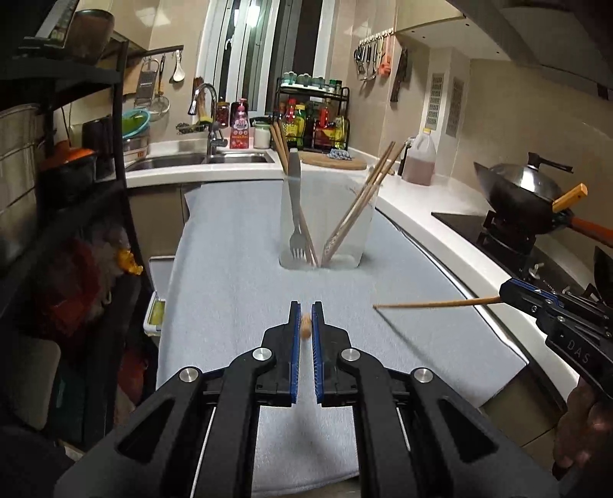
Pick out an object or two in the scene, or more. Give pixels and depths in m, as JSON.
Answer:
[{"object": "holder", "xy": [326, 218], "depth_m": 0.361}, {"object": "mat", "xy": [238, 268], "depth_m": 0.375}]

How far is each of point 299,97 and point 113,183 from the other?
3.412 feet

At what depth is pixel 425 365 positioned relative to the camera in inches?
9.55

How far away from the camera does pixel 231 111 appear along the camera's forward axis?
1.104 m

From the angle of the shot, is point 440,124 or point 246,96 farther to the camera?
point 246,96

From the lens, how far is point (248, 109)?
121.0cm

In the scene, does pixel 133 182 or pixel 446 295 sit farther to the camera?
pixel 133 182

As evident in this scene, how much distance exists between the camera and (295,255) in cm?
38.7

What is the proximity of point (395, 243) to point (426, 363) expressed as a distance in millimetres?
308

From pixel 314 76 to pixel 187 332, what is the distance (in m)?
1.505

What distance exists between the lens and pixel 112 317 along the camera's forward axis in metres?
0.561

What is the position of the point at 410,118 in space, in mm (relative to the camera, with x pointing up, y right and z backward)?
(612, 487, -911)

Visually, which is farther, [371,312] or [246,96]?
[246,96]

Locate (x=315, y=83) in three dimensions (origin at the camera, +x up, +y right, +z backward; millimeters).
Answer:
(883, 44, -1035)

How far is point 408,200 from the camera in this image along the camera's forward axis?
64.7 cm

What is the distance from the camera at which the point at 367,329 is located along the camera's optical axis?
0.962 feet

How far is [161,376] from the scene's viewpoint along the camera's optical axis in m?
0.197

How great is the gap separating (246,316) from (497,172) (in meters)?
0.671
